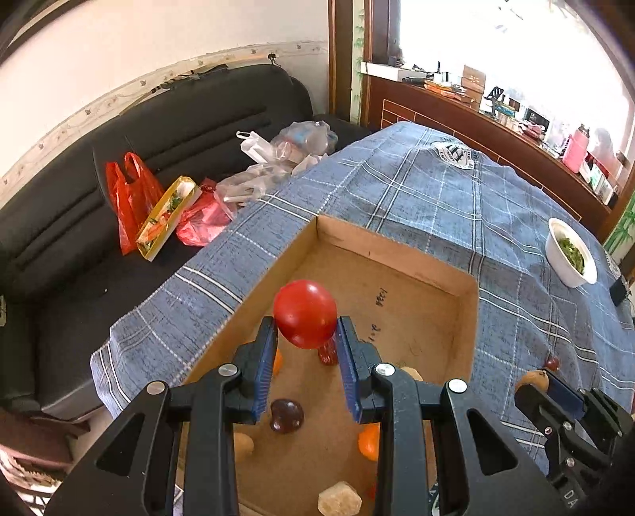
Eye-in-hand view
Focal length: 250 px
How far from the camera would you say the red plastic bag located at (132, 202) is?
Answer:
70.8 centimeters
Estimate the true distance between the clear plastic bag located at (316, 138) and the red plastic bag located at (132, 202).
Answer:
72.6 centimeters
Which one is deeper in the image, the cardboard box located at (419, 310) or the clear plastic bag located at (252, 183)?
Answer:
the clear plastic bag
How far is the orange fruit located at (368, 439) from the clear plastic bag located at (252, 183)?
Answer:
73.4 centimeters
